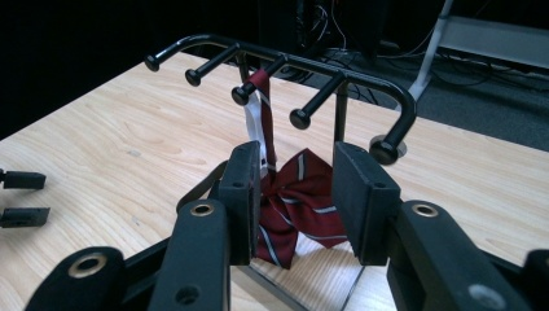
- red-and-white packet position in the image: not in view
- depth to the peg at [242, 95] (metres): 0.171
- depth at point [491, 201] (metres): 0.320
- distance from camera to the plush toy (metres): can't see any plush toy
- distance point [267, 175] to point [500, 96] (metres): 1.729
